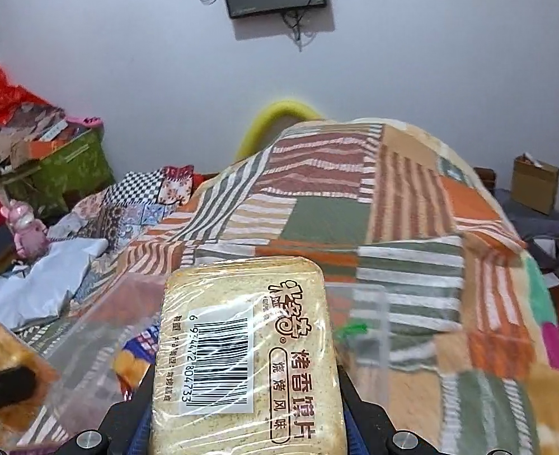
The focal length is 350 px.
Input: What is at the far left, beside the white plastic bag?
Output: A pink toy figure.
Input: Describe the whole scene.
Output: A wrapped pack of bread slices with a barcode and Chinese writing is held up close to the camera, with a clear plastic container behind it. Beyond that, a striped patchwork cloth in orange, green, brown and white covers a large raised shape, with a yellow curved object behind it. Assorted clutter sits on the left, a cardboard box is on the right, and a plain pale wall is at the back.
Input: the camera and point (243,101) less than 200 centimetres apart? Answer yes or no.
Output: yes
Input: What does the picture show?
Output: A gripper holds a plastic-wrapped pack of toasted bread slices in front of a bed or similar surface covered with a patchwork cloth.
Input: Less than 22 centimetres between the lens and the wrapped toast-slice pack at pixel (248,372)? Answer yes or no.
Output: yes
